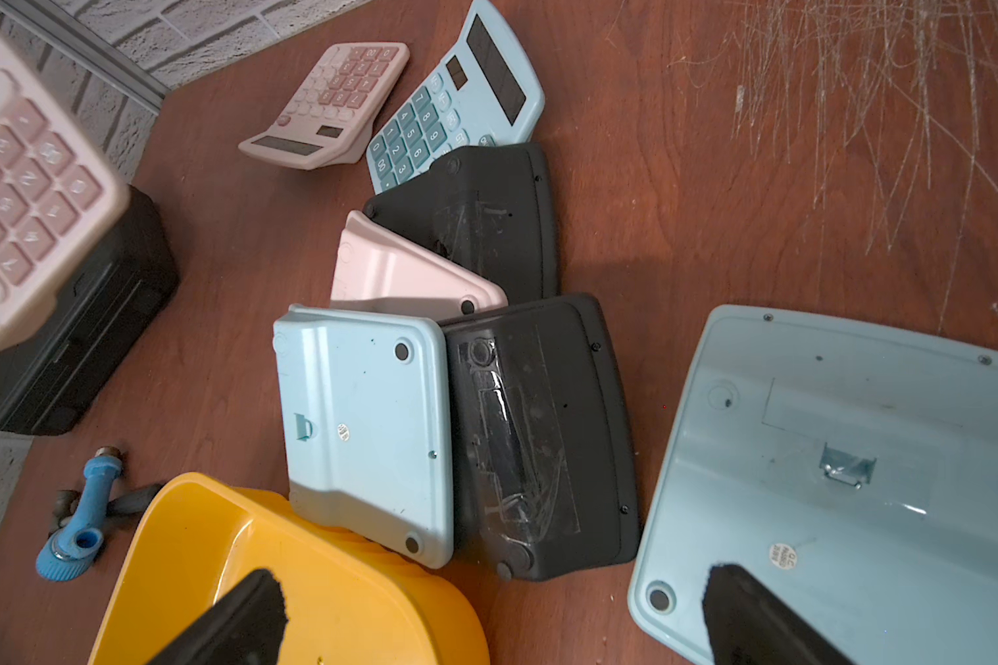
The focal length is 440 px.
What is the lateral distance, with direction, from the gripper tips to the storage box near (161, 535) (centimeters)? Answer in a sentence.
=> Lining my fingers up with the storage box near (161, 535) takes a sideways move of 21.5 centimeters left.
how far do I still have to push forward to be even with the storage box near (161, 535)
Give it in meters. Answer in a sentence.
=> Only counting the approach direction, the storage box near (161, 535) is forward of the fingertip plane by 0.137 meters.
